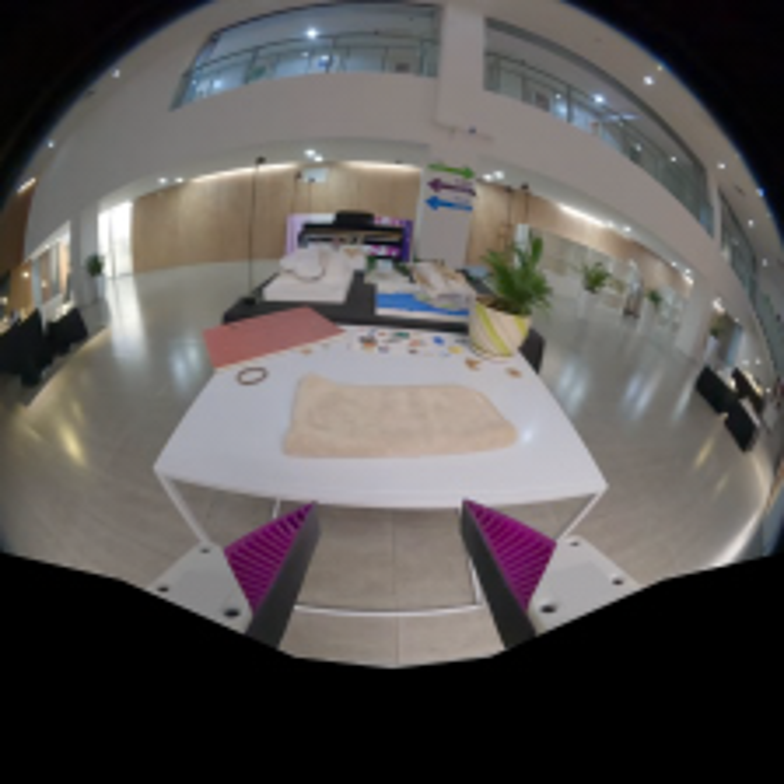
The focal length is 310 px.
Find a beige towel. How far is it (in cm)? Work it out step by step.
Location: (390, 418)
Edge pixels: (292, 416), (502, 416)
Apparent size = 502 - 292 = 210 px
Physical size: about 39.1 cm
Depth = focal length * physical size / apparent size = 310 * 39.1 / 210 = 57.7 cm
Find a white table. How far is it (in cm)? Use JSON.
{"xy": [246, 460], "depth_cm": 43.6}
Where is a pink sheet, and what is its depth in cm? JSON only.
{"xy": [267, 341], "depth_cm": 75.7}
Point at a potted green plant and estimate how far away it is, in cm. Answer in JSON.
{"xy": [509, 299], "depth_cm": 72.8}
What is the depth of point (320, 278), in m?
1.20
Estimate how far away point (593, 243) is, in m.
5.03
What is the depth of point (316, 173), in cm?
448.7
